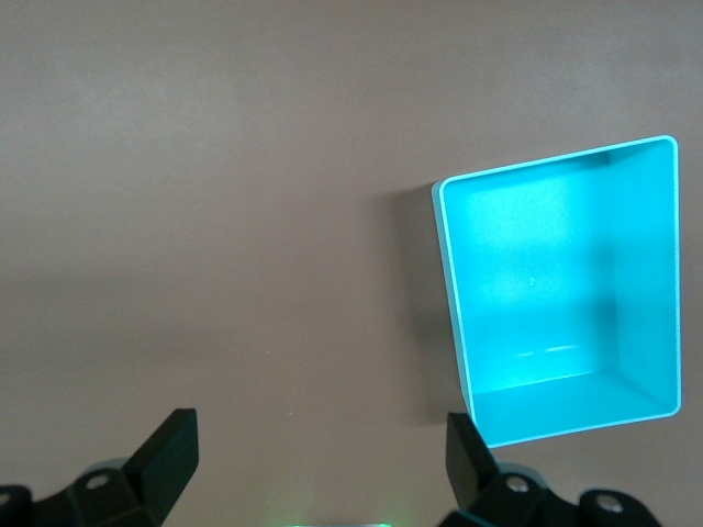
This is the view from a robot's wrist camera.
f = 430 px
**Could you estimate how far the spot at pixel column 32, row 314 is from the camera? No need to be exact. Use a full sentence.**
From where the picture was taken, the spot at pixel column 32, row 314 is about 56 cm away.

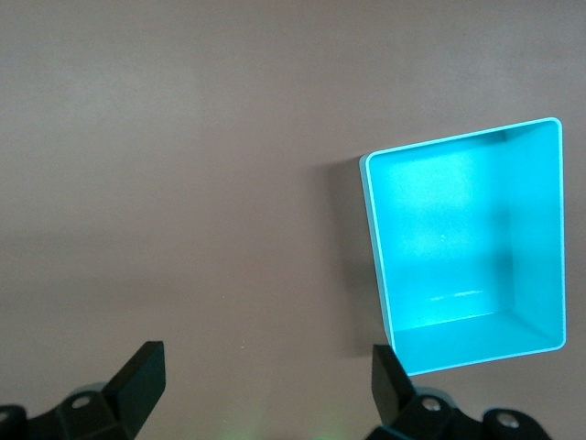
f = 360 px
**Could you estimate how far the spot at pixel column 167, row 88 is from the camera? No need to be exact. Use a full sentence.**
From where the picture was taken, the spot at pixel column 167, row 88 is about 50 cm away.

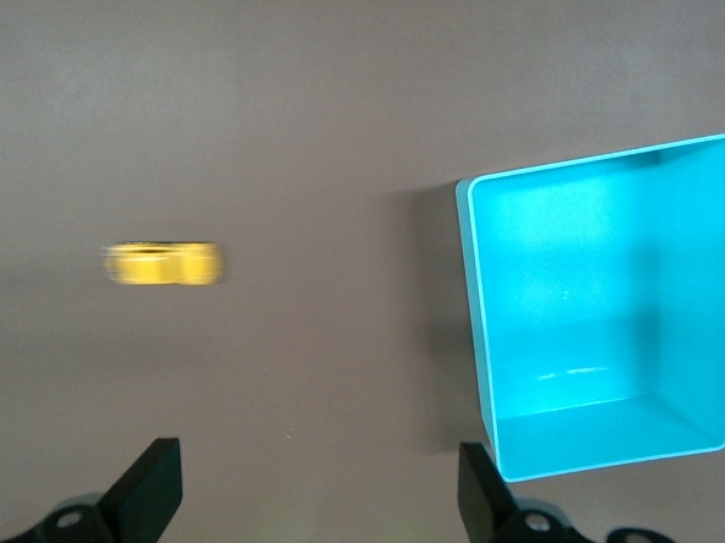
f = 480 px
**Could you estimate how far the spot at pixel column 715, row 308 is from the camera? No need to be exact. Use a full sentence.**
From where the picture was taken, the spot at pixel column 715, row 308 is about 48 cm away.

